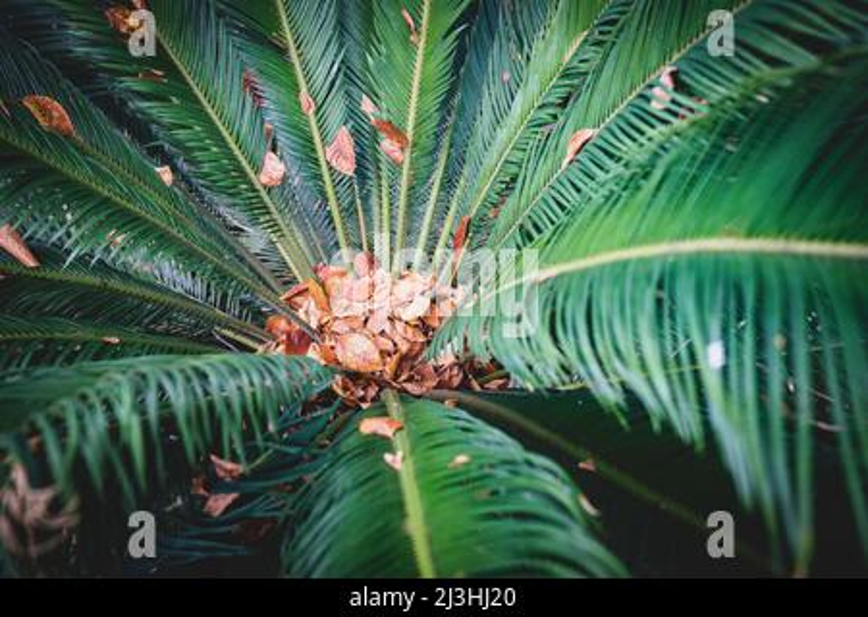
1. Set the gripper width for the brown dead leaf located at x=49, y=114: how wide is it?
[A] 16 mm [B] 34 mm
[B] 34 mm
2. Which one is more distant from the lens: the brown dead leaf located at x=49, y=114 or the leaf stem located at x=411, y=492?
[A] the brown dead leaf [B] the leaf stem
[A] the brown dead leaf
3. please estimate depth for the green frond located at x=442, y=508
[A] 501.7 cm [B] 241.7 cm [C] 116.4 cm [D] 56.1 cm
[D] 56.1 cm
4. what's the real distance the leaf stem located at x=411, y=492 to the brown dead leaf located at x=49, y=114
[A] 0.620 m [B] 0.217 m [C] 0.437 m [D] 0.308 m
[A] 0.620 m
